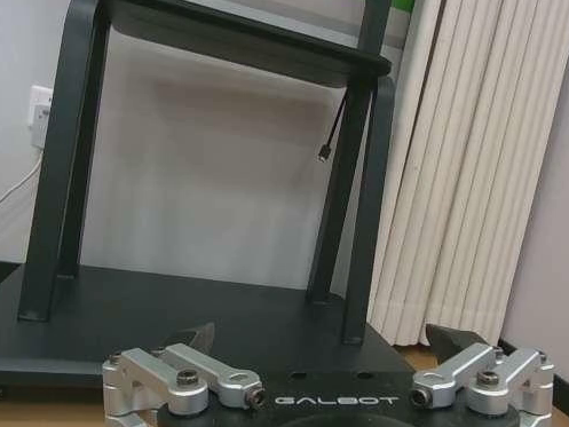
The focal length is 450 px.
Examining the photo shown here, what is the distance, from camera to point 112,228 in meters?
0.994

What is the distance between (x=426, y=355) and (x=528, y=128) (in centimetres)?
57.0

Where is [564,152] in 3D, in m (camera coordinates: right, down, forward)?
(0.638, -0.138, 0.996)

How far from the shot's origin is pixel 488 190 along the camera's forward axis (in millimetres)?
1000

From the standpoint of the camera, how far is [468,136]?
98.0 centimetres

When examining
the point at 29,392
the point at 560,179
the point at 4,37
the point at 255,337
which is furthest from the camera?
the point at 560,179

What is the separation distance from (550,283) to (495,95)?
43.9 cm

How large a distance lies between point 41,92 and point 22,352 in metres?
0.567

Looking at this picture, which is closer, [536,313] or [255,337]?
[255,337]

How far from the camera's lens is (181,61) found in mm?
968

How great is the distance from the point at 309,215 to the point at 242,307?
0.302m

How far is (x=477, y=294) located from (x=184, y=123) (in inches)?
30.71

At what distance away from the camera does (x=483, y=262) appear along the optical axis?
3.367 feet

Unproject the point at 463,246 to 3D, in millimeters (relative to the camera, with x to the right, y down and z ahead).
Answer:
(410, 76, 1010)

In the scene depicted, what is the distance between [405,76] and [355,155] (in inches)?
7.95

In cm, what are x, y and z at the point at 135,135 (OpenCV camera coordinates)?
(-31.8, -16.6, 97.5)

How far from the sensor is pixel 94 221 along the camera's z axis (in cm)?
98.3

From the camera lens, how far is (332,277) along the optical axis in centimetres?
108.1

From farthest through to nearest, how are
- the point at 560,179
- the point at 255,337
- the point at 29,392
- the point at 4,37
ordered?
the point at 560,179, the point at 4,37, the point at 255,337, the point at 29,392

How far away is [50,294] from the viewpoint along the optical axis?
0.677m

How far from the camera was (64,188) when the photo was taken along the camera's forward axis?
2.234ft

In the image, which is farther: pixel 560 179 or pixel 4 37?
pixel 560 179

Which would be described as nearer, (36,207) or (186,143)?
(36,207)
